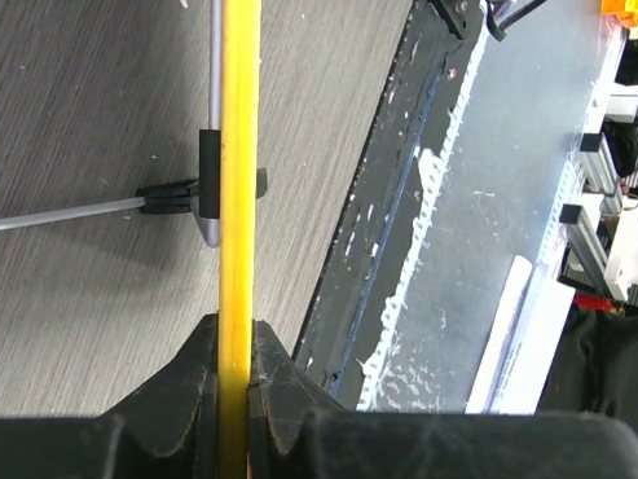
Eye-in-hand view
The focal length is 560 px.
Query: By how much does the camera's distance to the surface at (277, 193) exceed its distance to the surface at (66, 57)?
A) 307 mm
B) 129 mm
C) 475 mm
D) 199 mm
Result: B)
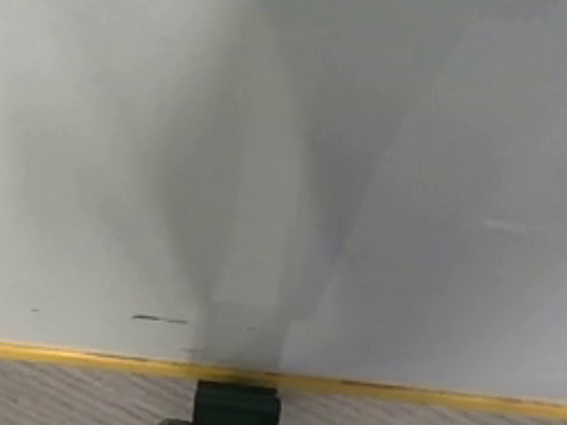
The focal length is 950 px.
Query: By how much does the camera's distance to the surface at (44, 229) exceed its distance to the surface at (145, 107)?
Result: 23 mm
